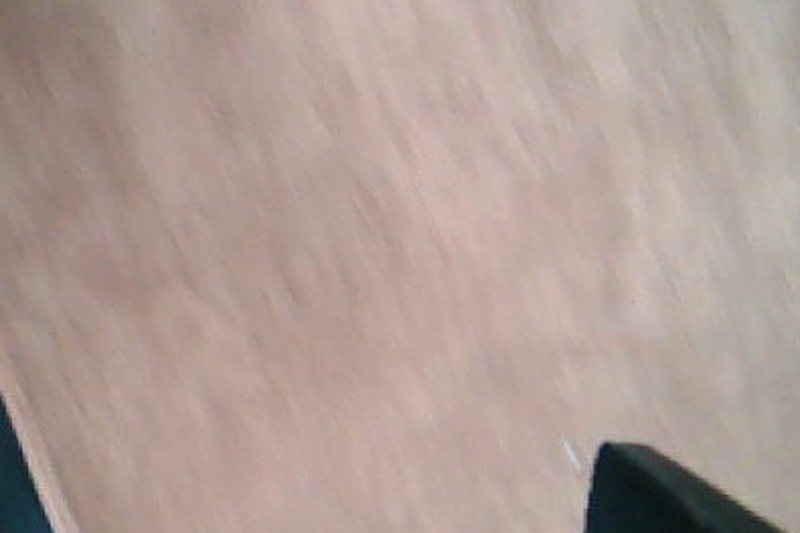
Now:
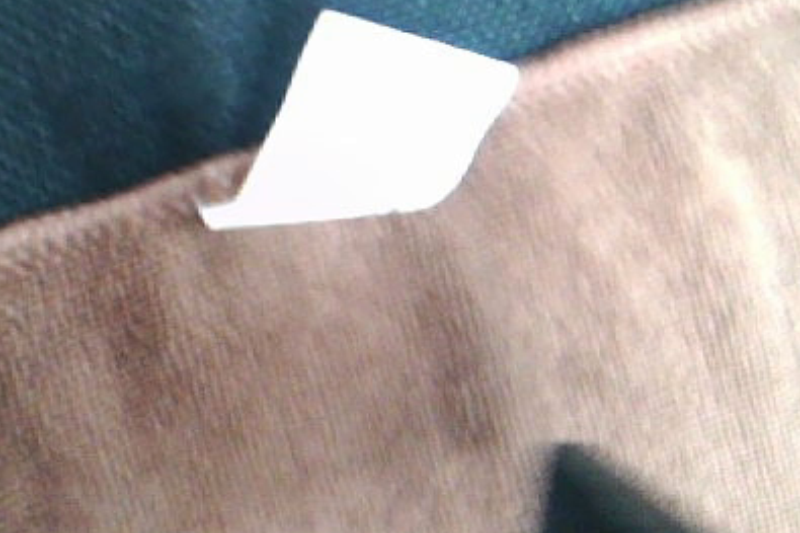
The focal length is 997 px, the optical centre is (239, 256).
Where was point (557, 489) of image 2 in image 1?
on the gripper
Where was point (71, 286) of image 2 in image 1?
out of view
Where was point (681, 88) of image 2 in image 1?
out of view
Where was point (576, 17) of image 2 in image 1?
out of view
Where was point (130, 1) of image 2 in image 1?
out of view
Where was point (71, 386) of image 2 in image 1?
out of view
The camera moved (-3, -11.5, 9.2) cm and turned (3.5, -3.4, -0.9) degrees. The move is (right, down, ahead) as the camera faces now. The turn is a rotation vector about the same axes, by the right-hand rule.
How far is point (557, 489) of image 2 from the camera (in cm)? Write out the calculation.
In image 1: it moves with the camera, so can't triangulate
Depth by eye ≈ 10.7 cm
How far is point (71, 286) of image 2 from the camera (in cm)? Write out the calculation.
In image 1: out of view, so can't triangulate
Depth by eye ≈ 12.3 cm
